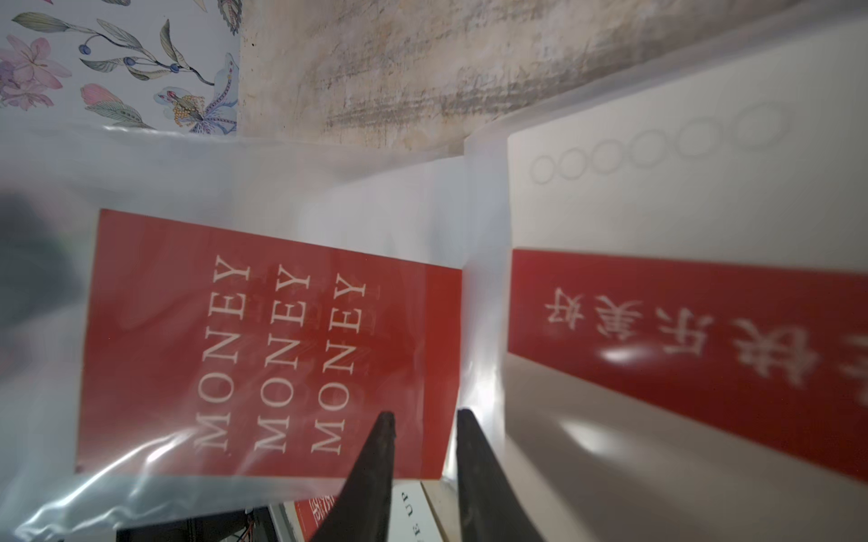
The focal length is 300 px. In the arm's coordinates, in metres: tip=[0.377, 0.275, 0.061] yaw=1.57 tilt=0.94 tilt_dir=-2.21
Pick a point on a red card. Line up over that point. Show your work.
Red card: pixel (737, 345)
Spot straight below the gripper: (470, 411)
Offset right in the image ≈ 0.069 m
Offset up in the image ≈ 0.035 m
Image right, in the arm's axes = (cos(yaw), sin(yaw)) = (cos(1.57), sin(1.57)) = (0.001, 1.000)
Image up, in the arm's axes = (-sin(yaw), cos(yaw)) = (-1.000, 0.001)
Move = offset right * image right + offset up * image up = 0.069 * (0.001, 1.000) + 0.035 * (-1.000, 0.001) = (-0.035, 0.069) m
New position = tip + move = (0.377, 0.275) + (-0.035, 0.069) = (0.342, 0.344) m
Distance to move = sqrt((-0.035)^2 + 0.069^2) = 0.077 m
Already lined up (within 0.02 m)? 0.077 >= 0.02, so no
